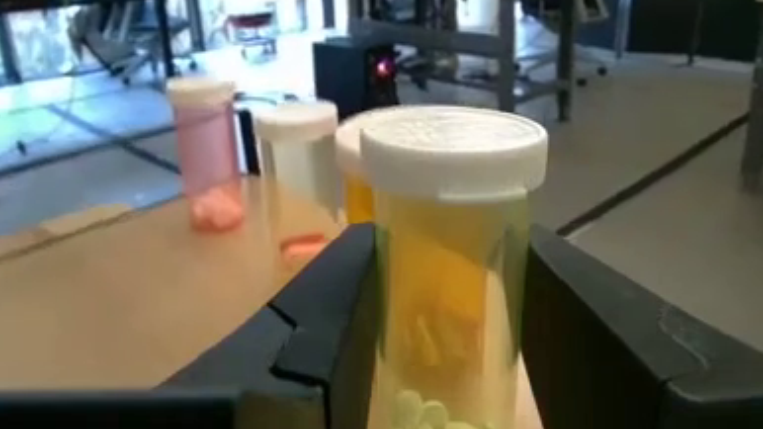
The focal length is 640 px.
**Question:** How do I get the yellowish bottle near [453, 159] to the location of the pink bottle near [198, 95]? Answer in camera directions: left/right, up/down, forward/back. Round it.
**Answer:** left 8 cm; up 2 cm; forward 16 cm

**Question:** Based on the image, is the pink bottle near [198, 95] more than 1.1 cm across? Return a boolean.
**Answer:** true

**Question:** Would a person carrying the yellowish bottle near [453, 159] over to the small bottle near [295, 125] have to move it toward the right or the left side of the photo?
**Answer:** left

